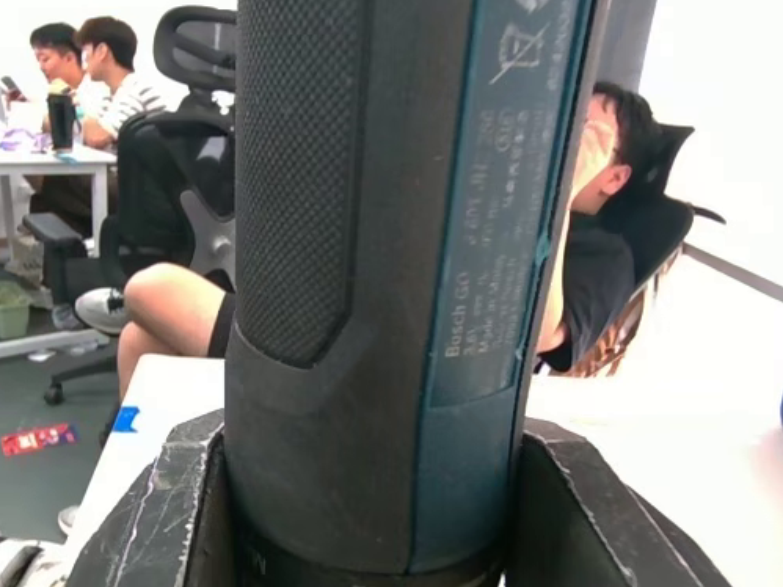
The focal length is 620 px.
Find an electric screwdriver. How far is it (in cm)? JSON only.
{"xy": [407, 137], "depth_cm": 5.4}
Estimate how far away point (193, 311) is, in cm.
93.8
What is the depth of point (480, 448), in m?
0.066
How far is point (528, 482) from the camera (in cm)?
7.6
